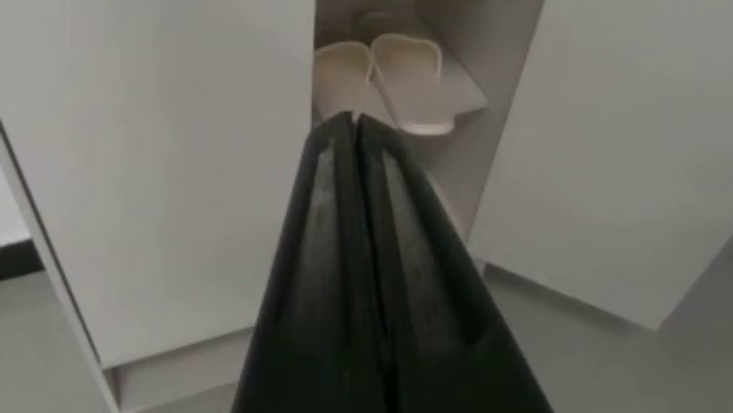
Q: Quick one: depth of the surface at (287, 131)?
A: 22.4 inches
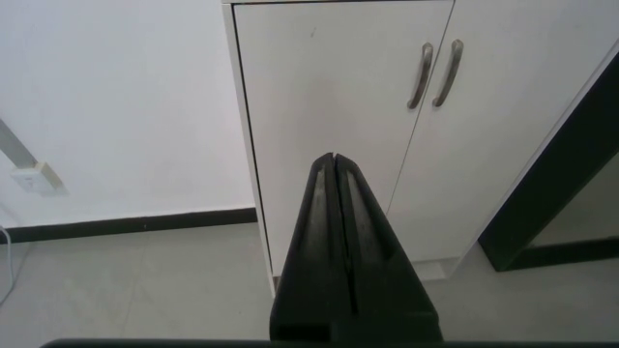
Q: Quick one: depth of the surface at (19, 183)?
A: 29.8 inches
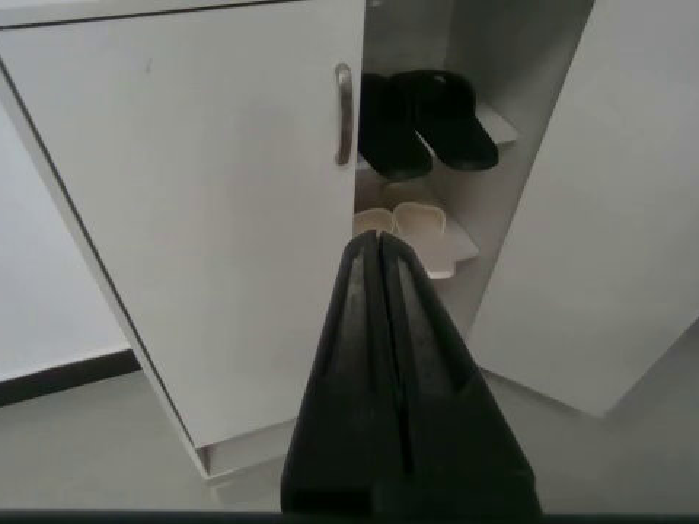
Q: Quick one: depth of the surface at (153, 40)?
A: 11.4 inches
